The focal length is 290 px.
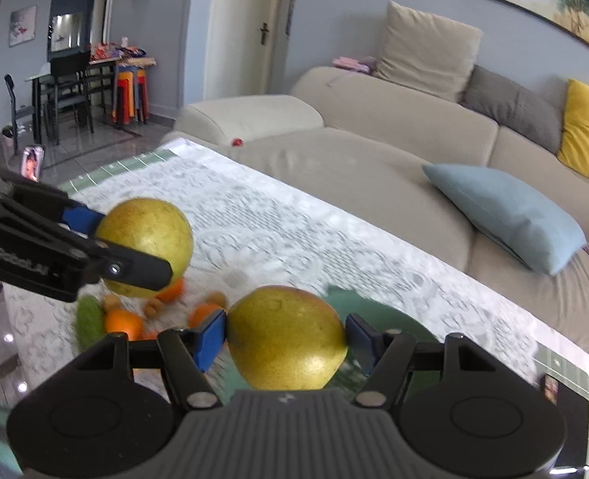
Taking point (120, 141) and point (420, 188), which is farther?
point (120, 141)

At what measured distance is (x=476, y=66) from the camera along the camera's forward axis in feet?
2.981

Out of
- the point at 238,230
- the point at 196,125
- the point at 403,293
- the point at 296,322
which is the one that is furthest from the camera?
the point at 196,125

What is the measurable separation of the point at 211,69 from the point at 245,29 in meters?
0.576

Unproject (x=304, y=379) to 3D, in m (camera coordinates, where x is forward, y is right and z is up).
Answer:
(0.113, 0.005, -0.059)

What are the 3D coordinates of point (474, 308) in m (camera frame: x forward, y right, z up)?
(0.384, 0.287, -0.107)

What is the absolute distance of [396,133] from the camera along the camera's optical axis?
109.8cm

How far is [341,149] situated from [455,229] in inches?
17.15

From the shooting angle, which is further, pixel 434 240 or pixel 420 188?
pixel 420 188

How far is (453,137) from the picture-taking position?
98.1cm

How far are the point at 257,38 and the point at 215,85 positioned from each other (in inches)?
28.57

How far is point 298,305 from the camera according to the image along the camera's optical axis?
0.412 feet

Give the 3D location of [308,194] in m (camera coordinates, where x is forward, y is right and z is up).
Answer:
(0.606, 0.030, 0.094)

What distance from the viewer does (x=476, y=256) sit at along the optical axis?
547mm

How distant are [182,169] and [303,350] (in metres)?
0.616

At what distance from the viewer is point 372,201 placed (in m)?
0.618

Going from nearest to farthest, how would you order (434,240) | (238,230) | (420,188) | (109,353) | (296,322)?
1. (109,353)
2. (296,322)
3. (238,230)
4. (434,240)
5. (420,188)

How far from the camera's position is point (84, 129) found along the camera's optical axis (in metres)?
2.401

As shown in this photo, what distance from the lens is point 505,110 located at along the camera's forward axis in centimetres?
85.1

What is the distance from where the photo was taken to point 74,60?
5.329ft

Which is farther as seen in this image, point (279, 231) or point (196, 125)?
point (196, 125)

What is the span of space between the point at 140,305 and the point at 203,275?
3.70 inches

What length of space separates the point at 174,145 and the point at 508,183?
3.022 feet
